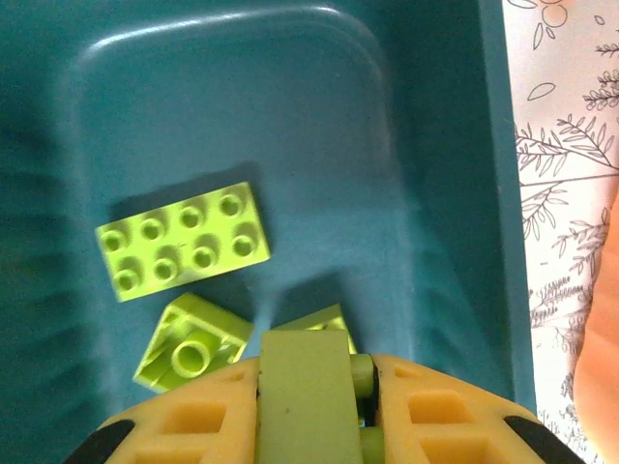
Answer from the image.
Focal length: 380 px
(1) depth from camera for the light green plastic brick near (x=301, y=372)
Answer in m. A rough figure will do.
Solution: Its depth is about 0.07 m.
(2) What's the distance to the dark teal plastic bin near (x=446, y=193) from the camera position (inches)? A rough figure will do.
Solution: The dark teal plastic bin near (x=446, y=193) sits about 5 in away.
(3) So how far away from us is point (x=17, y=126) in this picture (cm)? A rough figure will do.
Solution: The camera is 13 cm from point (x=17, y=126).
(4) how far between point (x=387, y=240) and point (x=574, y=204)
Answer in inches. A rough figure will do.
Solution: They're about 3 in apart.
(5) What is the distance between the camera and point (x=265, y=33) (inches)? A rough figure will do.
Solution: I'd say 6 in.
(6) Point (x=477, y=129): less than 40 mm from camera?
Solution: Nope.
